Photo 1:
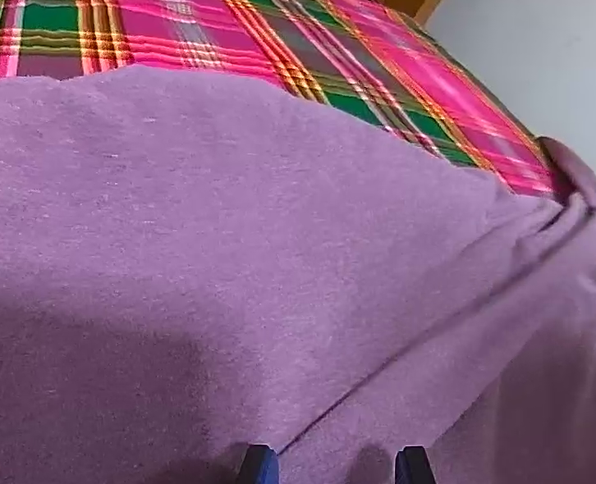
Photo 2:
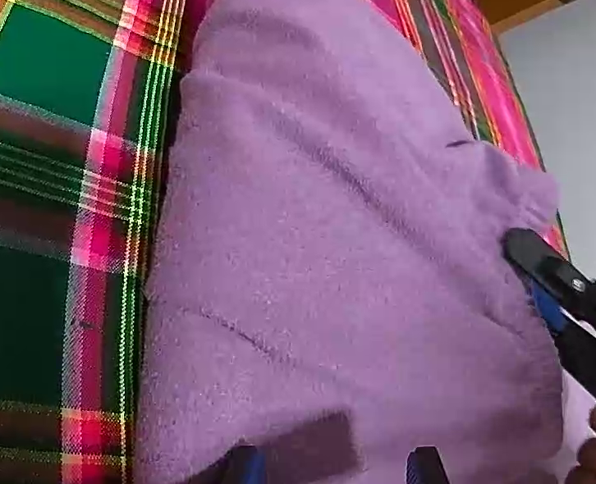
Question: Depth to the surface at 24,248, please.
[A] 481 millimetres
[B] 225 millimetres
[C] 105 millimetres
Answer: [C] 105 millimetres

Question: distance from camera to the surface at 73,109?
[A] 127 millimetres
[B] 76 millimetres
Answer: [A] 127 millimetres

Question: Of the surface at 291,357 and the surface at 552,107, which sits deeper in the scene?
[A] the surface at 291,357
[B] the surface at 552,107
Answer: [B] the surface at 552,107

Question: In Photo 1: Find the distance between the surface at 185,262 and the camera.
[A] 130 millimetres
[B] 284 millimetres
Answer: [A] 130 millimetres

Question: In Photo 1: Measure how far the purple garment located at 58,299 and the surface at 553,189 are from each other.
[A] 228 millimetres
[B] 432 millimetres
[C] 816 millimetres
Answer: [B] 432 millimetres

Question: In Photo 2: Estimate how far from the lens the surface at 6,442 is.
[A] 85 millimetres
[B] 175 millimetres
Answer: [A] 85 millimetres

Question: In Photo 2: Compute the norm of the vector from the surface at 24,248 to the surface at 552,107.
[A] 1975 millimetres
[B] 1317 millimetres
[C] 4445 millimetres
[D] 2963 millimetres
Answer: [B] 1317 millimetres

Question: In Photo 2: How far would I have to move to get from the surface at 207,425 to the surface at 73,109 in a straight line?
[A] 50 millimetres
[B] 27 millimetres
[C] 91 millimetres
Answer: [C] 91 millimetres

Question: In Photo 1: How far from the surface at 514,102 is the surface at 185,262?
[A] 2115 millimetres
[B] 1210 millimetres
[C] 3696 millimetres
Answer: [B] 1210 millimetres

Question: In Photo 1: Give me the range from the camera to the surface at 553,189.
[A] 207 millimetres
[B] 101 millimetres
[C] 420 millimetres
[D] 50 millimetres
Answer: [C] 420 millimetres

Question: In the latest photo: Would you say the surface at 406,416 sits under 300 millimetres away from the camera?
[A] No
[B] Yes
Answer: [B] Yes

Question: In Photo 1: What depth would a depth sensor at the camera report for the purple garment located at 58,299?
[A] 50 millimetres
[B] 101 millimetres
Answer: [B] 101 millimetres

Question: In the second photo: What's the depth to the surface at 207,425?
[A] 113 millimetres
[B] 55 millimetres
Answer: [A] 113 millimetres

